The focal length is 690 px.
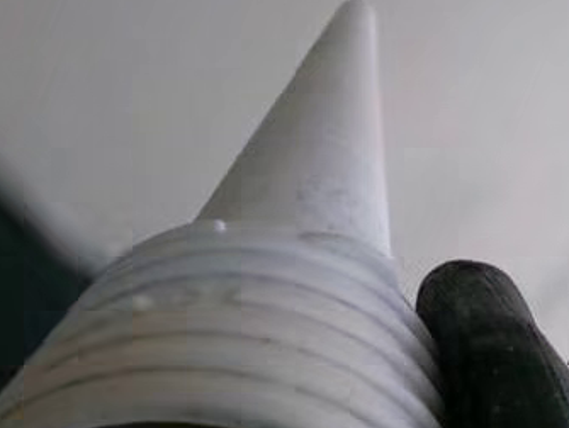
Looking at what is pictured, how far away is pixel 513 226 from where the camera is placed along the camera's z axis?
56.3 centimetres

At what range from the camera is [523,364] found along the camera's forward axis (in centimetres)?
6.4

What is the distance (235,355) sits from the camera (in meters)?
0.06

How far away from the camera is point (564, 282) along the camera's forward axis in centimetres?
56.0

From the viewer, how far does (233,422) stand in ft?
0.19

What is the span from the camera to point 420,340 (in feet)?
0.23

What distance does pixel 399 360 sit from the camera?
0.212 ft

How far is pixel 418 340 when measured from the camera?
0.07 m
